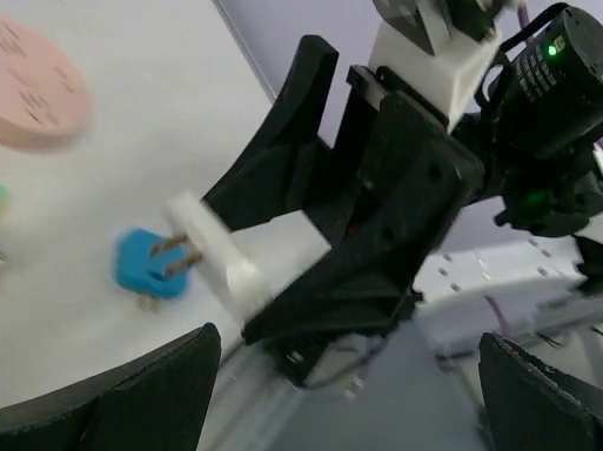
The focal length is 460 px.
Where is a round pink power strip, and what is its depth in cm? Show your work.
Location: (40, 94)
Edges: (41, 36), (41, 148)
Span in pixels = 148 - 36 = 112 px
Physical span ~ 9.2 cm
Distance from the camera = focal length * physical span / span in pixels = 460 * 9.2 / 112 = 37.8 cm
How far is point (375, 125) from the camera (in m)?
0.218
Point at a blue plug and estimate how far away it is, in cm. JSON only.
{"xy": [141, 273], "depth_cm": 39.7}
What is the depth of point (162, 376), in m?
0.108
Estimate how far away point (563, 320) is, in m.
0.766
